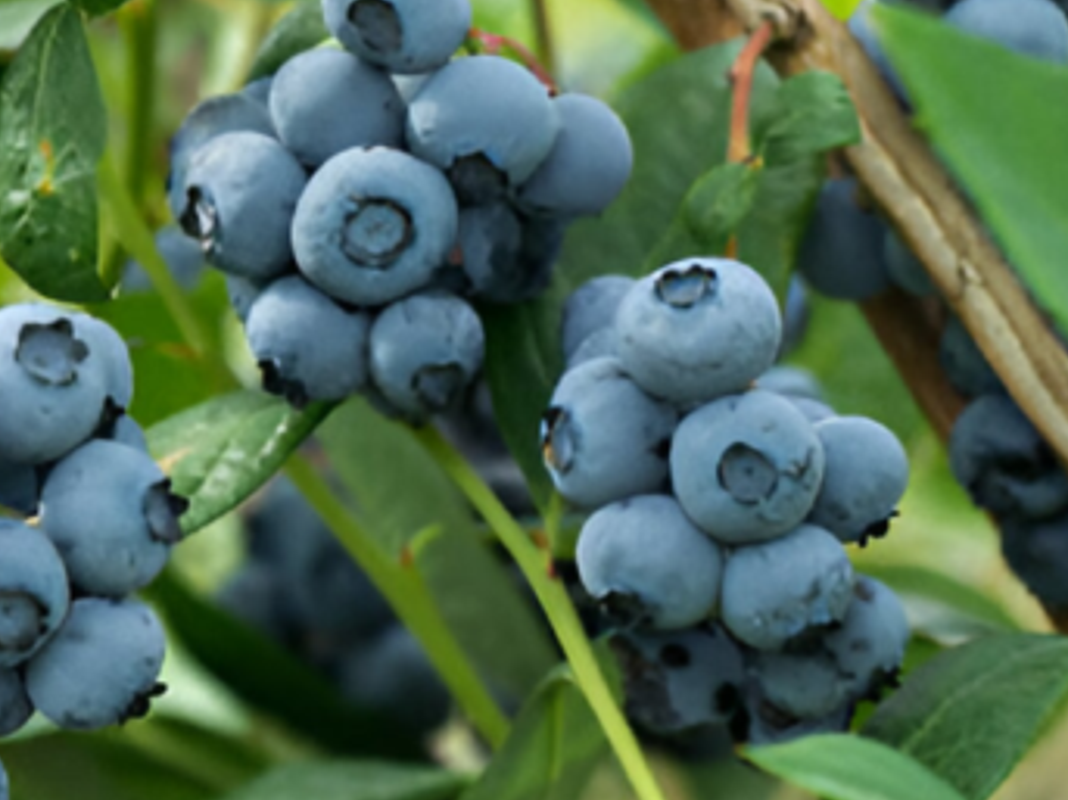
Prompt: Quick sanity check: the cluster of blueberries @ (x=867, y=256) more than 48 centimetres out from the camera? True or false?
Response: False.

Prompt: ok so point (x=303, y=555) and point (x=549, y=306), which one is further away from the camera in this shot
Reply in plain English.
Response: Point (x=303, y=555), it's more distant.

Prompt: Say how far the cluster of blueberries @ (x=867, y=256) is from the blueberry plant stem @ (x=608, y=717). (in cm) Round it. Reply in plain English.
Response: roughly 7 centimetres

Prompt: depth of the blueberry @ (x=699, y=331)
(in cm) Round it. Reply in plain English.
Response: 31 centimetres, roughly.

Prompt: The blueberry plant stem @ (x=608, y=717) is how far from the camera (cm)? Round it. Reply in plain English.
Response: Its depth is about 32 centimetres.

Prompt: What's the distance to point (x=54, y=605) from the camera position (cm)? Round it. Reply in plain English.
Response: Somewhere near 29 centimetres.

